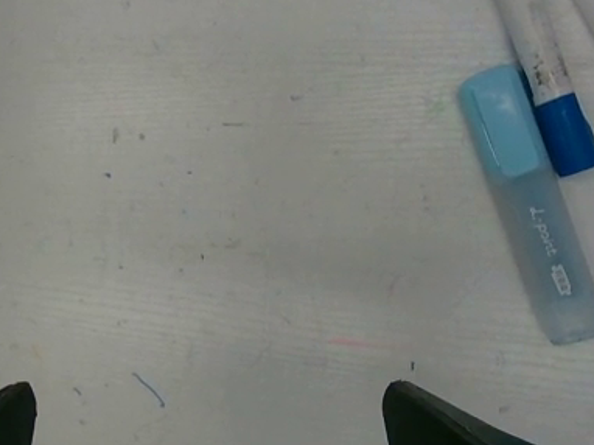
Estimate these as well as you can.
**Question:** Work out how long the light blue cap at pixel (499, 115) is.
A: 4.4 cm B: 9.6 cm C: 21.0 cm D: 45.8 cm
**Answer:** A: 4.4 cm

